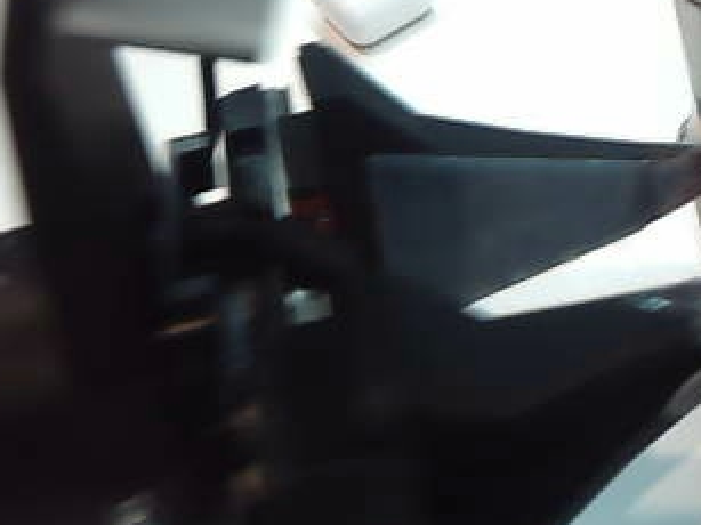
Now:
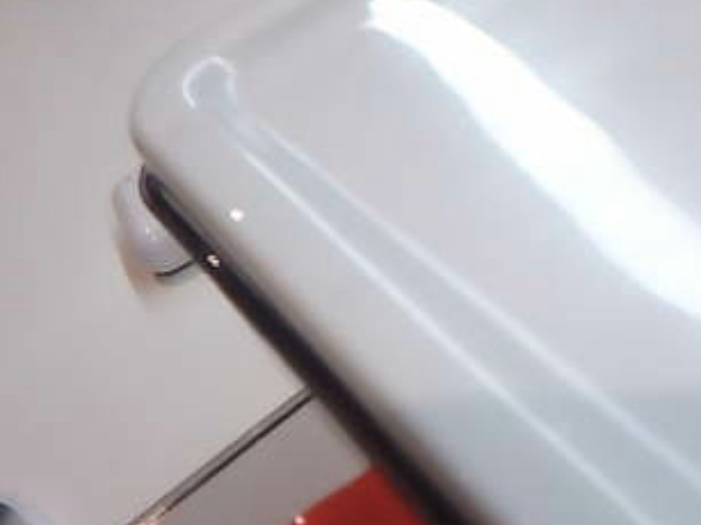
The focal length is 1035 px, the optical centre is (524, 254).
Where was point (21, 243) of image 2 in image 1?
hidden
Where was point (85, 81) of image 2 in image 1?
out of view
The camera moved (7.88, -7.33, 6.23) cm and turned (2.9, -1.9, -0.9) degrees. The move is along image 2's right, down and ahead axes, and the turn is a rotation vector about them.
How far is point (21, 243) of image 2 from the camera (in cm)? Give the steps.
In image 1: hidden, so can't triangulate
Depth by eye ≈ 42.4 cm
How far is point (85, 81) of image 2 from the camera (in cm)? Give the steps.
In image 1: out of view, so can't triangulate
Depth by eye ≈ 51.5 cm
